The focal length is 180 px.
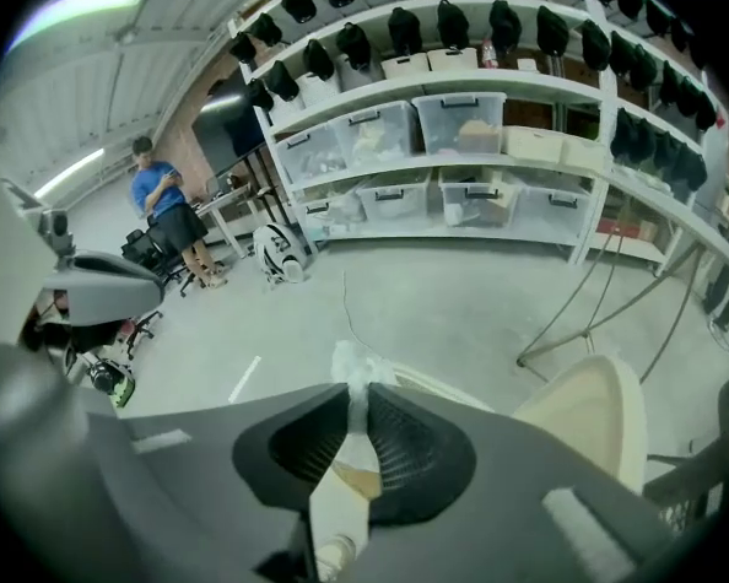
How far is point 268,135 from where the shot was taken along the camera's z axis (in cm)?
95.5

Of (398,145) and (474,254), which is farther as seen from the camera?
(474,254)

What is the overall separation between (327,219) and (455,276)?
36.79 inches

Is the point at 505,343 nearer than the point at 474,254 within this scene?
Yes

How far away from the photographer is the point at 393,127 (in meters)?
0.78

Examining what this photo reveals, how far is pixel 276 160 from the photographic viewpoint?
1059mm

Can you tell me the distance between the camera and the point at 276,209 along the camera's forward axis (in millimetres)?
2066

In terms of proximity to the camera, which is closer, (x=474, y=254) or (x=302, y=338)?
(x=302, y=338)

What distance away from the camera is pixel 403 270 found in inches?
45.04

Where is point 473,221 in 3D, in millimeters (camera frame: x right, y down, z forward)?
(633, -408, 957)

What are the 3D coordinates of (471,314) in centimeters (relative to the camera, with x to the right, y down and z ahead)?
(50.2, 10.8, 79.4)

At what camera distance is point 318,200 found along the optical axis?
1124 mm

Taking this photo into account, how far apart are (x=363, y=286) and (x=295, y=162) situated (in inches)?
37.86

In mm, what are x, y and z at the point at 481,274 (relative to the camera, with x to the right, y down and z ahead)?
(672, -100, 962)

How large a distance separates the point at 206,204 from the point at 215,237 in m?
1.75

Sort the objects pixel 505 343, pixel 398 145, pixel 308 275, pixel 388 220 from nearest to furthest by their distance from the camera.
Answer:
pixel 505 343
pixel 398 145
pixel 388 220
pixel 308 275

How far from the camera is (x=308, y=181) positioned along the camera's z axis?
1139 millimetres

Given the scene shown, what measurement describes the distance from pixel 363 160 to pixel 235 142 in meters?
1.37

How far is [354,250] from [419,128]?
98.7cm

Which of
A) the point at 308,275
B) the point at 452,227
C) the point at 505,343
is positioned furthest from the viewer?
the point at 308,275

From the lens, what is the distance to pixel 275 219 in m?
2.08

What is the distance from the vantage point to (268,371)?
0.81m

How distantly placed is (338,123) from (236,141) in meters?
1.22
